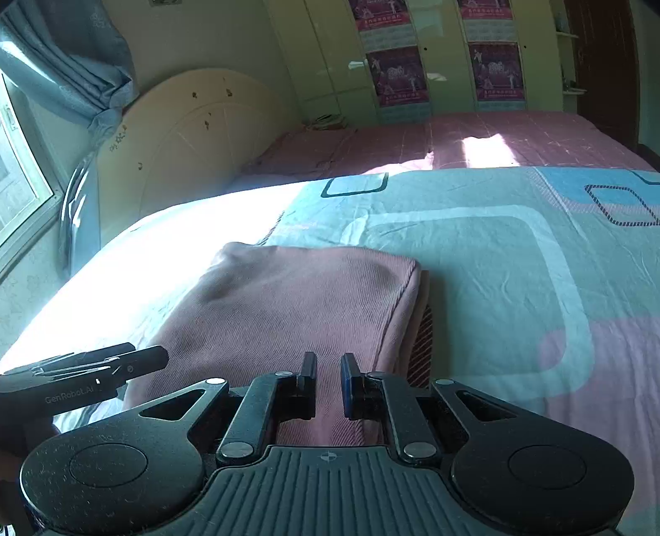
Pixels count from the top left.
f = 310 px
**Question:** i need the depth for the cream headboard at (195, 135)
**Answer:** Roughly 1178 mm

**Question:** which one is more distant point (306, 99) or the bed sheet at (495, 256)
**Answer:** Point (306, 99)

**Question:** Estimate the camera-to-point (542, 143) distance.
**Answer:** Roughly 985 mm

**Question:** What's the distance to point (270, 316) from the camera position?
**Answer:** Roughly 245 mm

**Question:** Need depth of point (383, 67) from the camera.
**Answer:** Roughly 1905 mm

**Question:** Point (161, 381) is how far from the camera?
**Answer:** Roughly 184 mm

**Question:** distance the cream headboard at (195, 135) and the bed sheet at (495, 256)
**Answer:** Roughly 1297 mm

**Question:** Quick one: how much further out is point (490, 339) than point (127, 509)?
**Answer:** Roughly 187 mm

